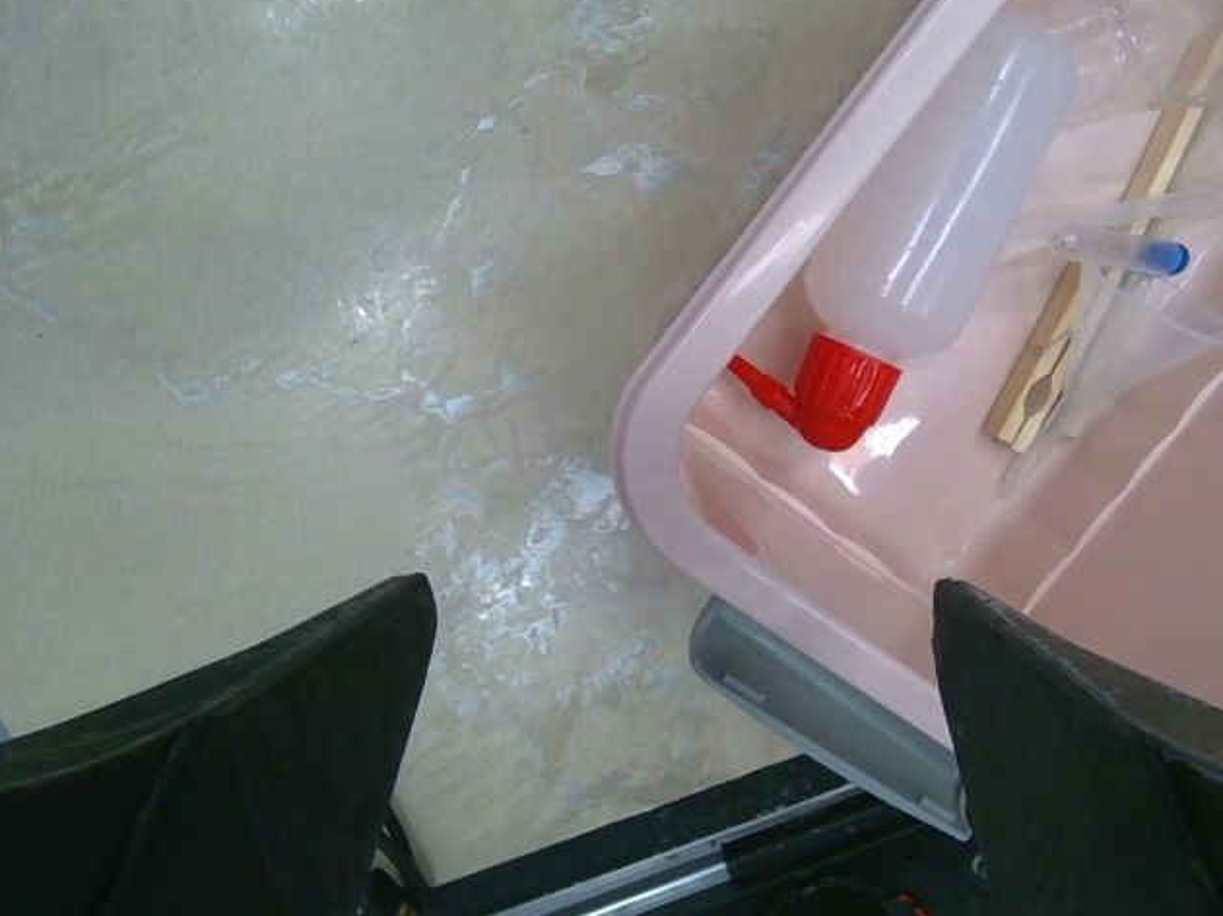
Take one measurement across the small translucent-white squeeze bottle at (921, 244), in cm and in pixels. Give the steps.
Real size ≈ 15.0 cm
Endpoints: (786, 419), (1068, 56)
Size in pixels = sqrt((1068 - 786)^2 + (419 - 56)^2) = 460 px
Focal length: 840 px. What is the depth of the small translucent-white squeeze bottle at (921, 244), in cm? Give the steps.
Depth = focal length * real size / size in pixels = 840 * 15.0 / 460 = 27.4 cm
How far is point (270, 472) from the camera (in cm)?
30.1
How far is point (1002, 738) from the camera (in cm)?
11.1
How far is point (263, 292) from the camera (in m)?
0.285
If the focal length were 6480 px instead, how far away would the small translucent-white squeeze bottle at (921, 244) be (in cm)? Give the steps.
Depth = focal length * real size / size in pixels = 6480 * 15.0 / 460 = 211.3 cm
